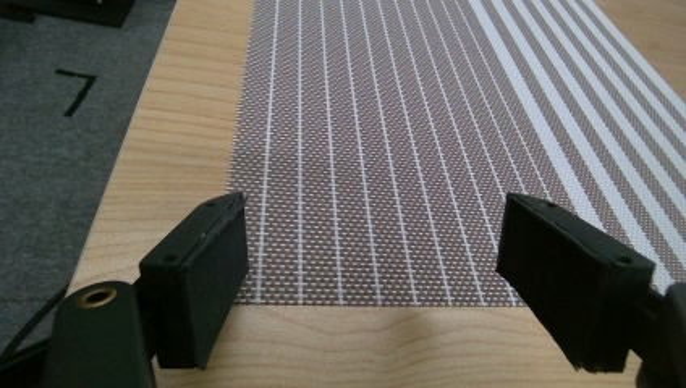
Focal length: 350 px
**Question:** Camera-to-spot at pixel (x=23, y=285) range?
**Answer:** Maybe 24.5 inches.

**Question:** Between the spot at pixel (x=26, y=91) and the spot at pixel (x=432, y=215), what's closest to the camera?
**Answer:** I'd say the spot at pixel (x=432, y=215).

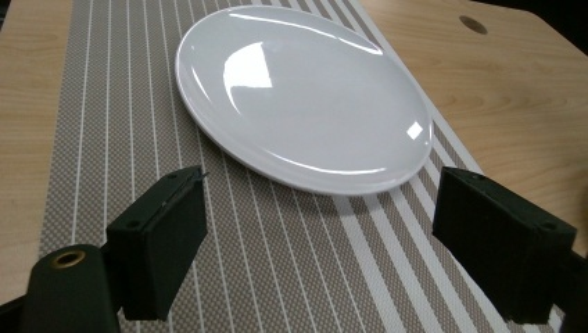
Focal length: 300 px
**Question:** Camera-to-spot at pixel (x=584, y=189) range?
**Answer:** Maybe 11.3 inches.

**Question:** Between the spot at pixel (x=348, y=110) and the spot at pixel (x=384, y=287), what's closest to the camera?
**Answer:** I'd say the spot at pixel (x=384, y=287).

